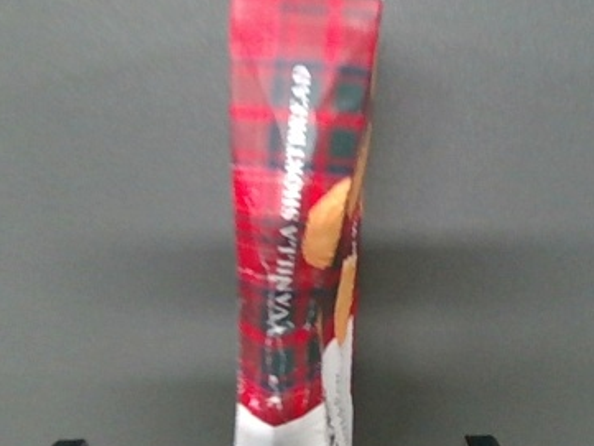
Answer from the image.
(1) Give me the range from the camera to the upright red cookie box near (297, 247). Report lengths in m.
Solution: 0.179 metres
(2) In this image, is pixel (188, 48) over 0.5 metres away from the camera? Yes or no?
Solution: no
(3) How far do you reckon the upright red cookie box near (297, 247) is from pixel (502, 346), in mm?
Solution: 153 millimetres
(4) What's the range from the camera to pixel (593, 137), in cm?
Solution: 27.0 centimetres
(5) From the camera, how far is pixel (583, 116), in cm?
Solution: 26.9 centimetres
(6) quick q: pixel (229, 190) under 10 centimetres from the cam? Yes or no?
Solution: no
